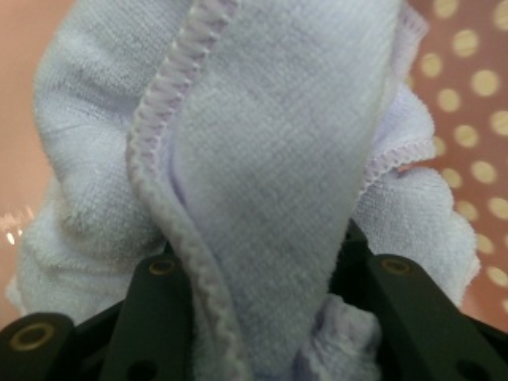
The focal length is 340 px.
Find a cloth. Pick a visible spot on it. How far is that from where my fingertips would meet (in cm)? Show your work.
Where the fingertips would meet: at (258, 210), depth ≈ 11.2 cm
Cloth: at (251, 86), depth ≈ 6.5 cm
Ahead = object depth - fingertip depth = 6.5 - 11.2 = -4.7 cm
Right of the fingertips ≈ -0.6 cm
Down from the fingertips ≈ -2.6 cm
Straight-line distance = √(ahead² + right² + down²) = √((-4.7)² + (-0.6)² + (-2.6)²) = 5.4 cm
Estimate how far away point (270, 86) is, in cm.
6.4
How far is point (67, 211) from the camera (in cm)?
8.7
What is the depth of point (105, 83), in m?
0.08
